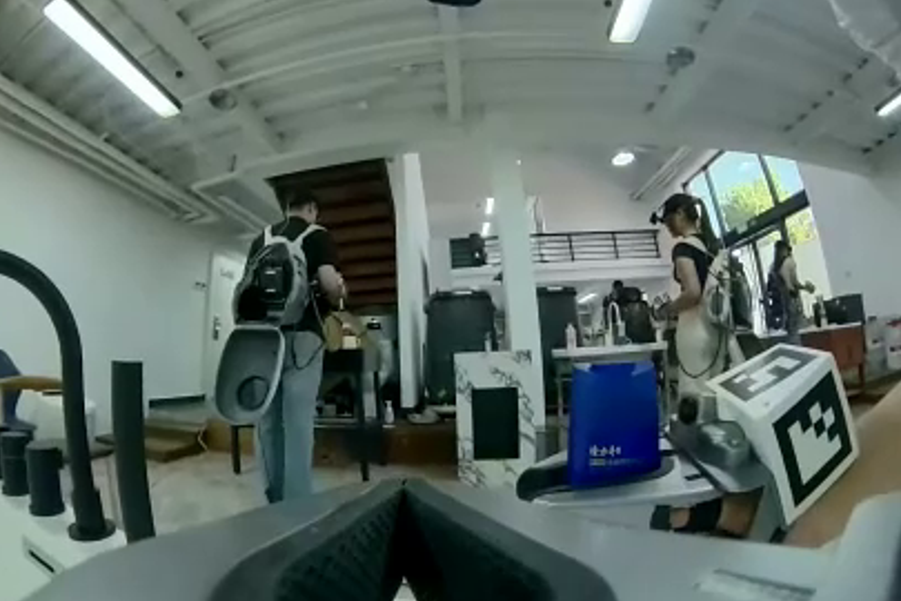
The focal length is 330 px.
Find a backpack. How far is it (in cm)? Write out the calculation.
Pixel: (276, 286)
Opposite edges: (267, 324), (282, 234)
Size in the image = sqrt((282 - 267)^2 + (324 - 234)^2) = 91 px
Actual size ≈ 41.7 cm
Distance from the camera = focal length * actual size / size in the image = 330 * 41.7 / 91 = 151.2 cm
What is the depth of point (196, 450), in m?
2.397
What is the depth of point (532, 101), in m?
2.475
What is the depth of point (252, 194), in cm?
347.2
